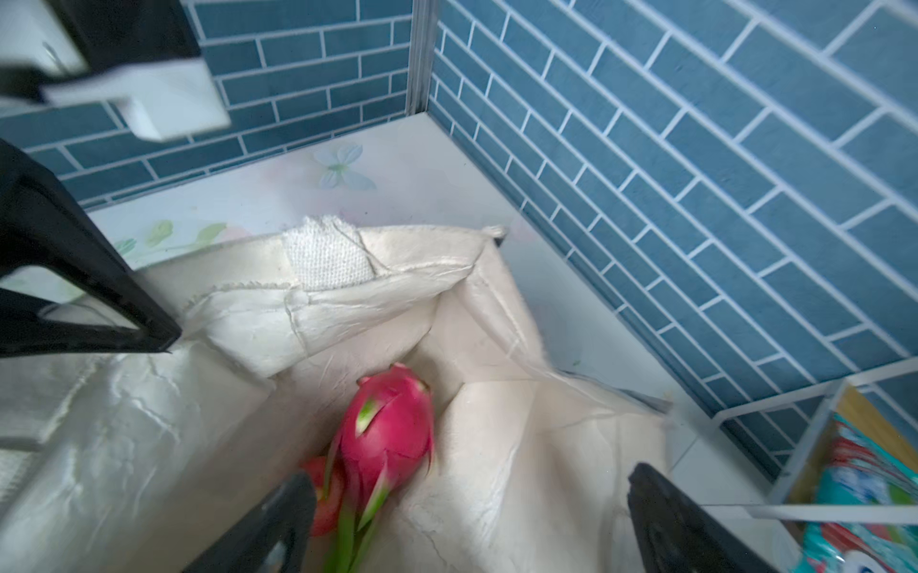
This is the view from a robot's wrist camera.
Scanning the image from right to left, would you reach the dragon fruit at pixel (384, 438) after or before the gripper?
after
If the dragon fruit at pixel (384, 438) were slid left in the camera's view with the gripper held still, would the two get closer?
no
